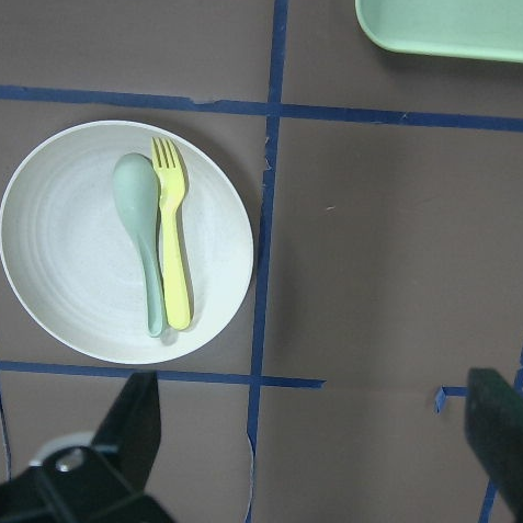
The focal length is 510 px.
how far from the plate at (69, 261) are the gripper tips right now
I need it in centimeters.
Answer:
I'd put it at 32.6 cm.
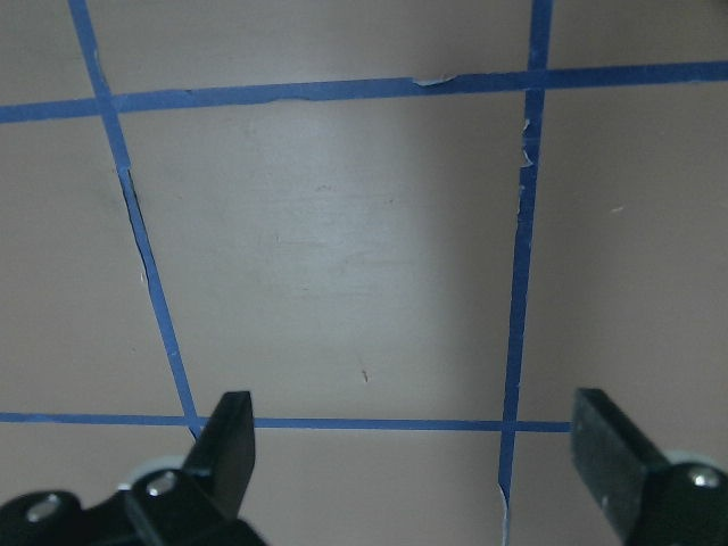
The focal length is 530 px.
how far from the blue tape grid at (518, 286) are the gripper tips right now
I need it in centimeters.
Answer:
I'd put it at 19.2 cm.
